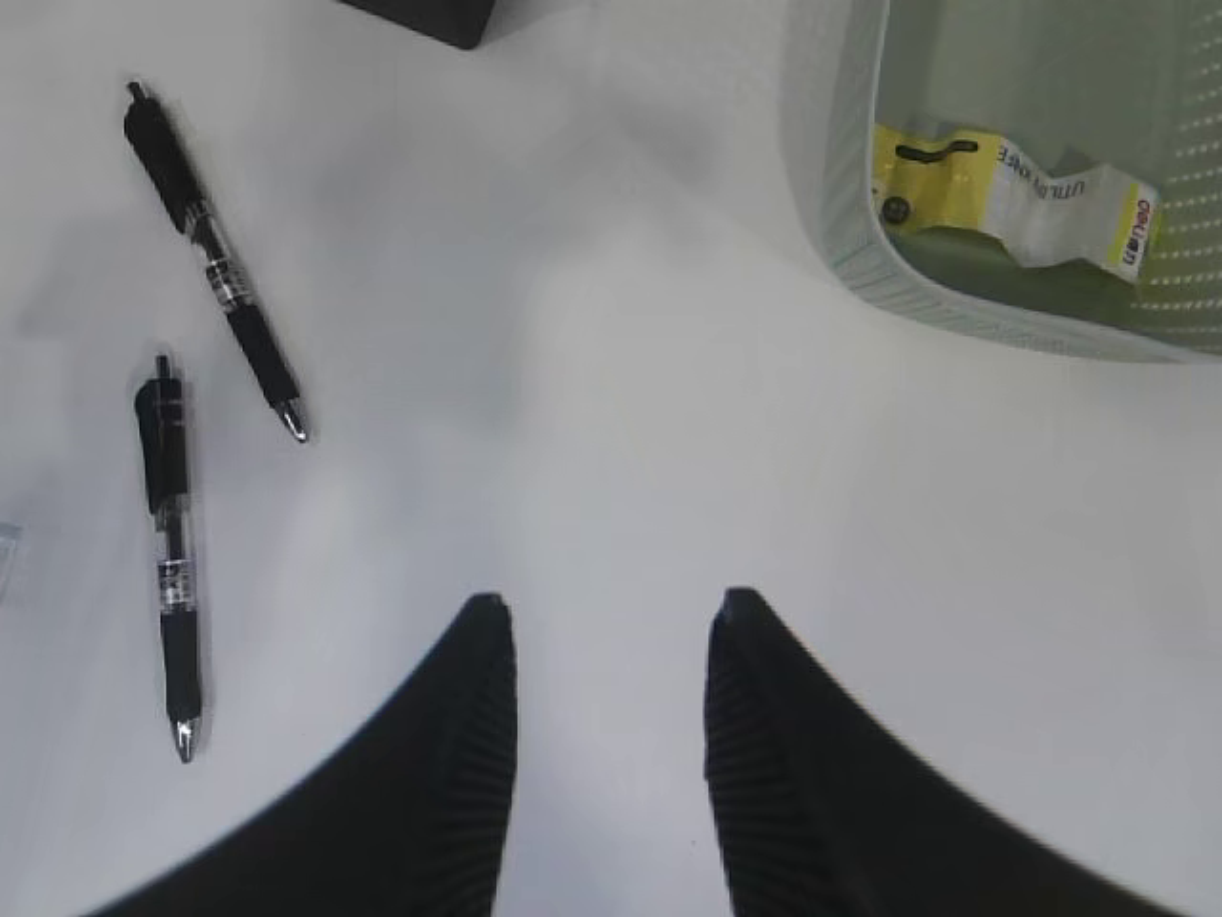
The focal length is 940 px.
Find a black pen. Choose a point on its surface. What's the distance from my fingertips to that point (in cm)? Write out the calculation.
Where the fingertips would meet: at (606, 619), depth ≈ 12.1 cm
Black pen: at (159, 400), depth ≈ 34.4 cm
Forward = object depth − fingertip depth = 34.4 − 12.1 = 22.3 cm
Right of the fingertips ≈ -16.5 cm
Down from the fingertips ≈ -3.3 cm
Total distance = √(forward² + right² + down²) = √(22.3² + (-16.5)² + (-3.3)²) = 27.9 cm
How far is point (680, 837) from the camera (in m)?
0.355
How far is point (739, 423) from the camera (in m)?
0.362
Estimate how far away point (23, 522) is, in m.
0.347
